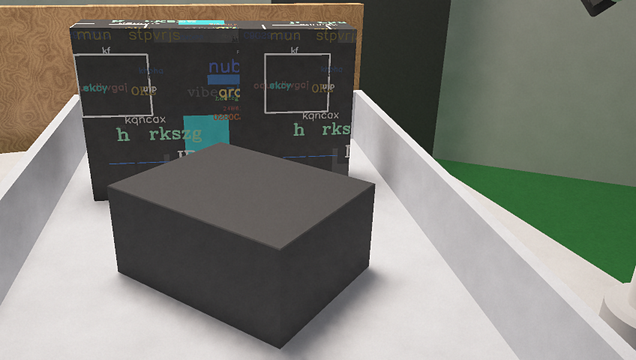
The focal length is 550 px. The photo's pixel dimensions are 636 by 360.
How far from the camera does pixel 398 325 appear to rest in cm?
42.5

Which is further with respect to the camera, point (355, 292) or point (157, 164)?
point (157, 164)

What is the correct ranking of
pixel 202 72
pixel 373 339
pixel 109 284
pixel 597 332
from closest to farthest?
1. pixel 597 332
2. pixel 373 339
3. pixel 109 284
4. pixel 202 72

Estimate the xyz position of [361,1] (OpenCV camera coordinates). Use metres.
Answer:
(0.158, -0.644, 1.981)

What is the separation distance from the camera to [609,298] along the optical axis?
0.415 metres

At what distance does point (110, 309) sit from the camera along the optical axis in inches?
17.01

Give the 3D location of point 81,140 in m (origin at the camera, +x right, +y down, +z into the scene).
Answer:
(-0.311, -0.052, 0.723)

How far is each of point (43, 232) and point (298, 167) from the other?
262 mm

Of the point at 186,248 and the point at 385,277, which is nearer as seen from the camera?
the point at 186,248

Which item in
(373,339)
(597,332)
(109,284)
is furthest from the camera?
(109,284)

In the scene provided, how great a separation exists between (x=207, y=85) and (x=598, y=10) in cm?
44.6

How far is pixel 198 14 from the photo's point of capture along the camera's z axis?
814 mm

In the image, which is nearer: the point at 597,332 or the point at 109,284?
the point at 597,332

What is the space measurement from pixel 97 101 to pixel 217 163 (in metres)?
0.165

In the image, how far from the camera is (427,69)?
219.5cm

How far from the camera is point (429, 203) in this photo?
547 mm

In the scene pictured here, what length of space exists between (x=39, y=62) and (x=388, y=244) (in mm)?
551

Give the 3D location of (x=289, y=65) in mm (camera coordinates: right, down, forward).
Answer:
(-31, -122, 587)

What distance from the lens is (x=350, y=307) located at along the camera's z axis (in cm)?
44.5

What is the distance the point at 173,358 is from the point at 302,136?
1.006 ft

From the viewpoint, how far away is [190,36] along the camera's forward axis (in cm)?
55.6

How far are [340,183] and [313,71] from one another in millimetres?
177

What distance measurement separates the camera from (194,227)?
0.403 meters
